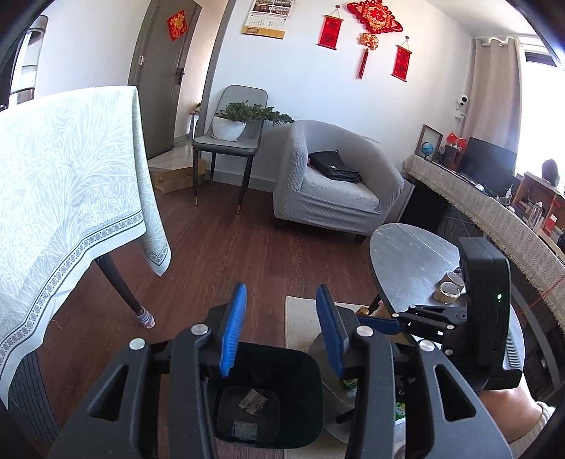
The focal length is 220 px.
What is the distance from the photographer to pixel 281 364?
445 millimetres

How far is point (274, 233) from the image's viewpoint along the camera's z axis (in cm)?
129.3

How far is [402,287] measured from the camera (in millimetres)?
286

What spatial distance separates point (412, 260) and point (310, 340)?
0.531 metres

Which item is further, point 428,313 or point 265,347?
point 265,347

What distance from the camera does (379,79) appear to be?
1.246m

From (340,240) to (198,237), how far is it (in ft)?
2.912

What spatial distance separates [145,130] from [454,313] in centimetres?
253.1

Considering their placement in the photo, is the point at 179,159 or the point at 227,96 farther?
the point at 179,159

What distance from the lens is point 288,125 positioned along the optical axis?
4.845ft

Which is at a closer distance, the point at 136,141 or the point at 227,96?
the point at 136,141

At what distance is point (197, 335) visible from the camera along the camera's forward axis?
0.232 ft

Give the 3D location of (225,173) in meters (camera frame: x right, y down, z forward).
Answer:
(-0.454, -0.500, 1.710)

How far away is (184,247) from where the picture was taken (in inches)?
39.72

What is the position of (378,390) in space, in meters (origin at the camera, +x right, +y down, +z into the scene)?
(0.027, 0.043, 0.043)

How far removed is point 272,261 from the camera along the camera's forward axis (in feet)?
3.546

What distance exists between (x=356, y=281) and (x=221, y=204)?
0.992m

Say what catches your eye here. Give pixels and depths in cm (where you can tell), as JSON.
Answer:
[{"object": "round grey table", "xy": [406, 254], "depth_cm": 37.3}, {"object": "tape roll", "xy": [448, 292]}, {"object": "dark bin", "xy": [270, 395], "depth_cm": 52.4}]
